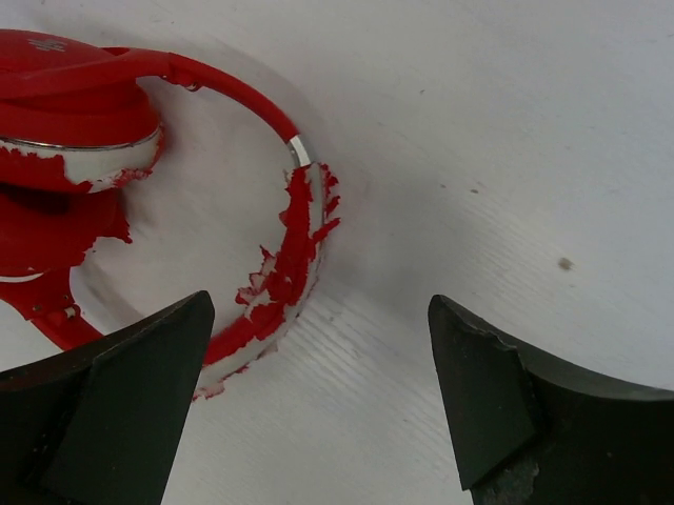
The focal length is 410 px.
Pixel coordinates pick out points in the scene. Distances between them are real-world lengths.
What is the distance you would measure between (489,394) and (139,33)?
0.791 ft

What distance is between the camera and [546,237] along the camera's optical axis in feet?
0.637

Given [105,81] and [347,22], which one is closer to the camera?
[105,81]

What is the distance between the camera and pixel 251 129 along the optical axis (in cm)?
21.4

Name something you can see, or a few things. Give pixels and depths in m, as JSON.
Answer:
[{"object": "headband", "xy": [289, 247], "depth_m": 0.191}]

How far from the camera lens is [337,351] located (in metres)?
0.221

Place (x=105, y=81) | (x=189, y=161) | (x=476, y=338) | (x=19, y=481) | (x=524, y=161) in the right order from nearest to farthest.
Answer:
(x=19, y=481), (x=476, y=338), (x=105, y=81), (x=524, y=161), (x=189, y=161)

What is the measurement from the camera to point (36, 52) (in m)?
0.164

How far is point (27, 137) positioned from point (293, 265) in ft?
0.386

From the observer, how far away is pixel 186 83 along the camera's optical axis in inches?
7.58

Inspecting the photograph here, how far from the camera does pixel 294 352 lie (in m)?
0.226

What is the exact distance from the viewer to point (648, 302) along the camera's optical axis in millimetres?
189

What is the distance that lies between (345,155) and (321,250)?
0.163 feet

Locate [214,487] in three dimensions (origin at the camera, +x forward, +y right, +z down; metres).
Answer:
(0.247, -0.074, 0.139)

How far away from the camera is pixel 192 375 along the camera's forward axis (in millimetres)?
133

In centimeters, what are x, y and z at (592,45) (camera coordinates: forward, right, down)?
(18.0, 11.3, -9.4)

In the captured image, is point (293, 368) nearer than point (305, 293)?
No

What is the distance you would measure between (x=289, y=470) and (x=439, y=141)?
0.650 feet
